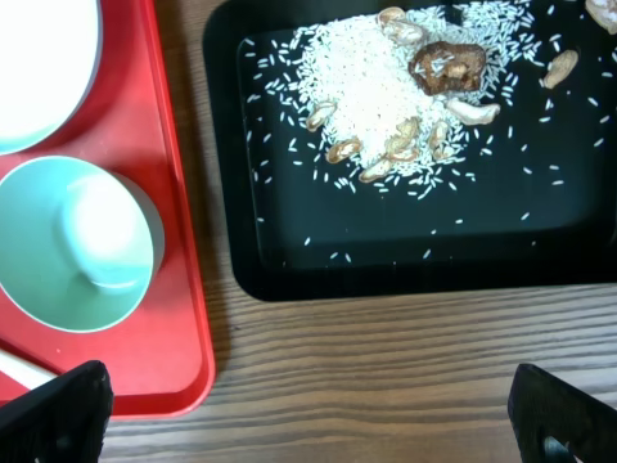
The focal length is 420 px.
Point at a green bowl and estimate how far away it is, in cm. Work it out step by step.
Position in the image: (75, 236)
Edges: (33, 317), (104, 170)
Size in the image = √((104 - 33)² + (317 - 170)²) = 163 px
Physical size ≈ 11.3 cm
Distance from the camera = focal length × physical size / size in the image = 420 × 11.3 / 163 = 29.1 cm
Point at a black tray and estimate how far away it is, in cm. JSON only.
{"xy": [600, 236], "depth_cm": 28.0}
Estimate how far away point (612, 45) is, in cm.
25.6
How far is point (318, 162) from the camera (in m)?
0.289
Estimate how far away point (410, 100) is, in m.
0.269
